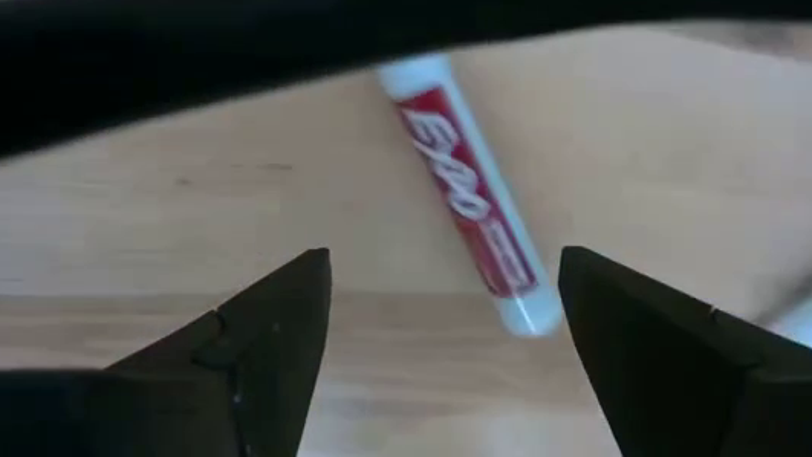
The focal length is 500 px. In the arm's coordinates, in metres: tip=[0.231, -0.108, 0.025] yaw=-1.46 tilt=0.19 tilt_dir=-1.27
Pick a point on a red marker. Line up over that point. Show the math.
Red marker: at (467, 207)
Spot straight below the gripper: (415, 210)
Error right in the picture ≈ 0.012 m
Error up in the picture ≈ 0.004 m
Picture right, in the arm's axes = (cos(yaw), sin(yaw)) = (cos(-1.46), sin(-1.46)) = (0.111, -0.994)
Picture up, in the arm's axes = (-sin(yaw), cos(yaw)) = (0.994, 0.111)
Move = error right × picture right + error up × picture up = 0.012 × (0.111, -0.994) + 0.004 × (0.994, 0.111) = (0.005, -0.011) m
New position = tip + move = (0.231, -0.108) + (0.005, -0.011) = (0.236, -0.119) m
Length of the move = √(0.005² + (-0.011)²) = 0.012 m
Lined up before the move (within 0.02 m)? 0.012 < 0.02, so yes
